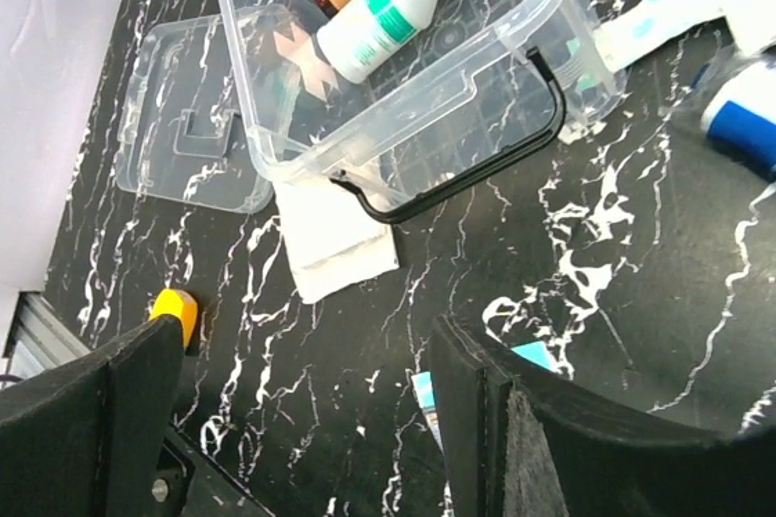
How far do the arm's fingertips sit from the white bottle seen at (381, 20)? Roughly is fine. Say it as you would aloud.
ten inches
